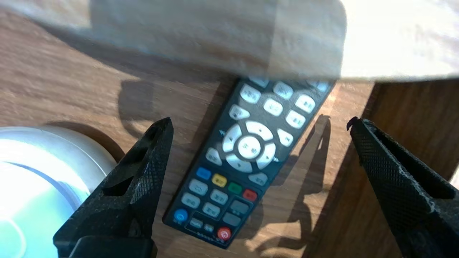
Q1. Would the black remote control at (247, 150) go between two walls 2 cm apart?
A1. No

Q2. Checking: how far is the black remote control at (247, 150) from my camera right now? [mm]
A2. 131 mm

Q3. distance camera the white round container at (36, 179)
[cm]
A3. 10.1 cm

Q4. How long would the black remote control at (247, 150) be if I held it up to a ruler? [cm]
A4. 11.2 cm

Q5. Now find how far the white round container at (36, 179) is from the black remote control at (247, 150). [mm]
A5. 100 mm

